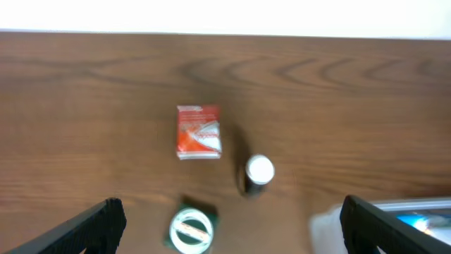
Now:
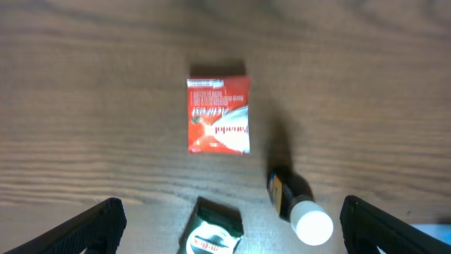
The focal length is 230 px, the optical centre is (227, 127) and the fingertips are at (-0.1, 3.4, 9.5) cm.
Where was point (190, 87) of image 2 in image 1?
[180, 111]
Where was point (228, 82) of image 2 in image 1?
[205, 107]
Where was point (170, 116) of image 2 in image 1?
[165, 136]
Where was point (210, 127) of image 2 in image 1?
[193, 134]
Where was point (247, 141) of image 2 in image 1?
[220, 144]
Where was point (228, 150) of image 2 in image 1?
[206, 150]
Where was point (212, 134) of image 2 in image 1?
[194, 139]
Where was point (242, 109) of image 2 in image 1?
[215, 123]
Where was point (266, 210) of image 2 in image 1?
[237, 203]
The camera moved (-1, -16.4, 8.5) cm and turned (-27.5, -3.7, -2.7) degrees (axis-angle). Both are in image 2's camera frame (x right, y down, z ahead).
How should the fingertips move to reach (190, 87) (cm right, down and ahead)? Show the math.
In image 1: (180, 111)
Lens distortion: small
Without the rotation = (180, 111) rotated by (27.5, 3.7, 2.7) degrees = (193, -15)
Parallax in y = -15 - 87 = -102 px
Pixels from centre = -15 - 127 = -142 px
Depth = (focal length * move down - pixels from centre * move ahead) / parallax = (230 * (-16.4) - (-142) * 8.5) / (-102) = (-3772 - (-1207)) / (-102) = -2565 / (-102) = 25.1 cm
Right of the camera = (x - centre x) * depth / focal length = (190 - 227) * 25.1 / 230 = -4.0 cm
Down from the camera = (y - centre y) * depth / focal length = (87 - 127) * 25.1 / 230 = -4.4 cm
From the fingertips = (right, down, depth) - fingertips = (-4.0, -4.4, 25.1) - (-0.1, 3.4, 9.5) = (-3.9, -7.8, 15.6) cm
If I closed now, would that point be between the fingertips? no
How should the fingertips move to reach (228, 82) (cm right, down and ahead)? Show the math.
In image 1: (205, 107)
Lens distortion: small
Without the rotation = (205, 107) rotated by (27.5, 3.7, 2.7) degrees = (222, -20)
Parallax in y = -20 - 82 = -102 px
Pixels from centre = -20 - 127 = -147 px
Depth = (focal length * move down - pixels from centre * move ahead) / parallax = (230 * (-16.4) - (-147) * 8.5) / (-102) = (-3772 - (-1249.5)) / (-102) = -2522.5 / (-102) = 24.7 cm
Right of the camera = (x - centre x) * depth / focal length = (228 - 227) * 24.7 / 230 = 0.1 cm
Down from the camera = (y - centre y) * depth / focal length = (82 - 127) * 24.7 / 230 = -4.8 cm
From the fingertips = (right, down, depth) - fingertips = (0.1, -4.8, 24.7) - (-0.1, 3.4, 9.5) = (0.2, -8.2, 15.2) cm
If I closed now, would that point be between the fingertips? no
